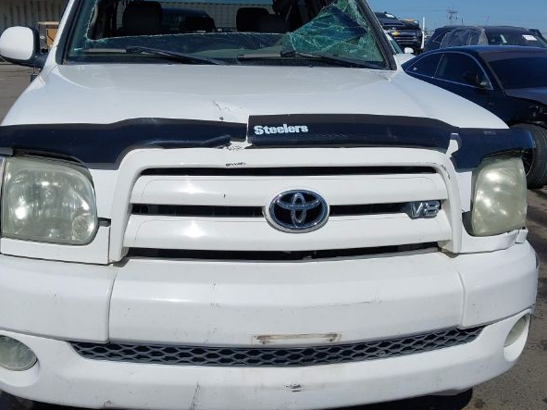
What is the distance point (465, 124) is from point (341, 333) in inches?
34.6

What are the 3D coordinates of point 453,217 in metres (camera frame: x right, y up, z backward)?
(0.58, -0.04, -2.06)

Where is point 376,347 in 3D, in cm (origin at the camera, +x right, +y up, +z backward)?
(32, -44, -199)

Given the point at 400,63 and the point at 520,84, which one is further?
the point at 520,84

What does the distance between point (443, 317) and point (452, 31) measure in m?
15.0

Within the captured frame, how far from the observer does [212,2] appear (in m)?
3.94

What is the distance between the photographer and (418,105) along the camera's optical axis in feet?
7.62

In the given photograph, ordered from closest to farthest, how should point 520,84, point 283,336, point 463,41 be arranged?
1. point 283,336
2. point 520,84
3. point 463,41

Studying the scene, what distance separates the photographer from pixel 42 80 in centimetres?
261

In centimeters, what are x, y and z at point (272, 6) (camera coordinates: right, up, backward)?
(-1, 128, -399)

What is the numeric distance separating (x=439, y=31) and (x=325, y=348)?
1676 centimetres

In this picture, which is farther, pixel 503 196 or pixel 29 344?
pixel 503 196

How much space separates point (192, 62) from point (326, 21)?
105cm

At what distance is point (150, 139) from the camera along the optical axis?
1832 millimetres

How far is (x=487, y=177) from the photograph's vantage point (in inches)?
86.7

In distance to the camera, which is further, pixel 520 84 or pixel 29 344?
pixel 520 84

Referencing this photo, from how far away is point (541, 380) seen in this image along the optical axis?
9.77 ft

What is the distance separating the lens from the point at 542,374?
3.04 meters

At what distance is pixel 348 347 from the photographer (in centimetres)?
196

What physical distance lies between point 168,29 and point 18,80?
787 inches

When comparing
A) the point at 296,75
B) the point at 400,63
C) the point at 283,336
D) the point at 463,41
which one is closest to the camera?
the point at 283,336

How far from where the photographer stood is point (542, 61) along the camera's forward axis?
7.81 meters

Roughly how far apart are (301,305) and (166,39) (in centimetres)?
190
